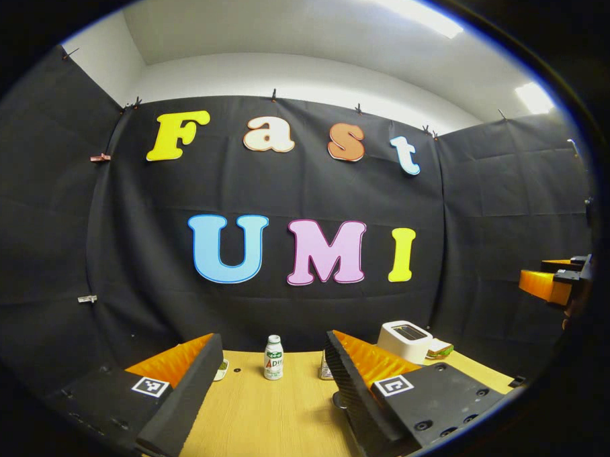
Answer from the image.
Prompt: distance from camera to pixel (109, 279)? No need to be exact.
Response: 25 inches or so.

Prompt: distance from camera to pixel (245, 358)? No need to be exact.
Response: 27 inches or so.

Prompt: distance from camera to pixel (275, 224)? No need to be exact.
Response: 36 inches or so.

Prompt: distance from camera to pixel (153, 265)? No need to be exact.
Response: 28 inches or so.

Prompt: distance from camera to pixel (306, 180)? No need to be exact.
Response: 38 inches or so.

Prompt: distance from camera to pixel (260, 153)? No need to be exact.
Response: 37 inches or so.

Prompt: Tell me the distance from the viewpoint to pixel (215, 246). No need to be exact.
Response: Close to 32 inches.

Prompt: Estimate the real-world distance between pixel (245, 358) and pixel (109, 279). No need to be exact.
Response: ~28 inches

